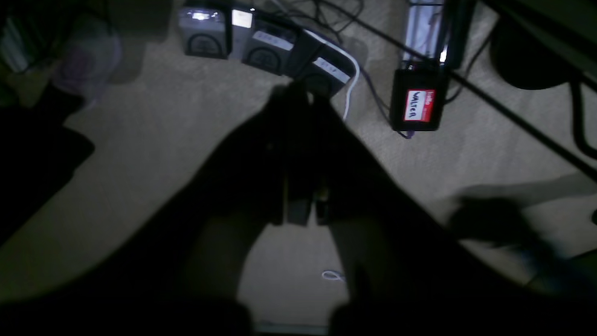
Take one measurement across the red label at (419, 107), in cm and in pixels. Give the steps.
Actual size ≈ 6.8 cm
Opposite edges: (417, 121), (422, 89)
Size in the image = √((422 − 417)² + (121 − 89)²) = 32 px
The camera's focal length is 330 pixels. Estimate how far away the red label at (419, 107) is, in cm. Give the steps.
Depth = focal length × actual size / size in the image = 330 × 6.8 / 32 = 70.1 cm
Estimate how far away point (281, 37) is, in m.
0.642
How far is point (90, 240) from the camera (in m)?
1.141
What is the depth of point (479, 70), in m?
0.692
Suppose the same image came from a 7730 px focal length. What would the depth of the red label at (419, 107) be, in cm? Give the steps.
Depth = focal length × actual size / size in the image = 7730 × 6.8 / 32 = 1642.6 cm
